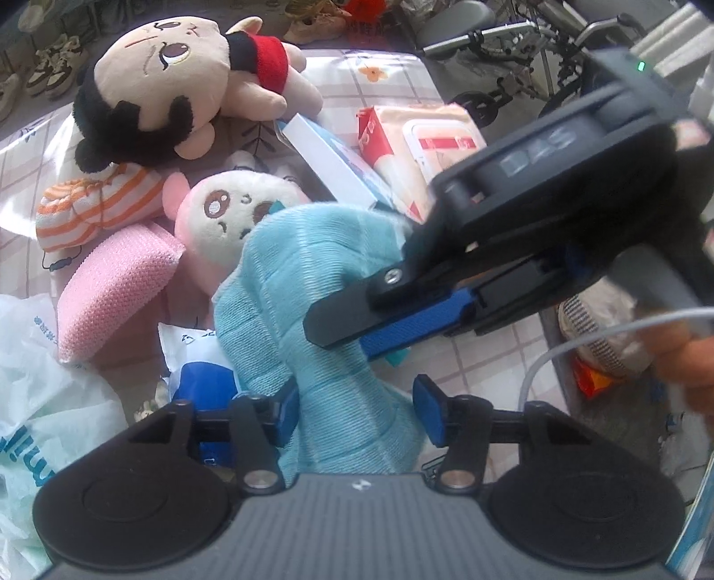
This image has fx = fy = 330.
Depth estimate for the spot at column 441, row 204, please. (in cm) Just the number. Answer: 8.4
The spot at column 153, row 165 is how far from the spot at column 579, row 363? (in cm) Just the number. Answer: 110.6
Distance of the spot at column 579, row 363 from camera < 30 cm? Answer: no
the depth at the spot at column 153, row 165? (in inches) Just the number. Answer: 7.9
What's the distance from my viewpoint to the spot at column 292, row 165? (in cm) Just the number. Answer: 27.8
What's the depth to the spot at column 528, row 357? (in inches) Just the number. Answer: 11.8
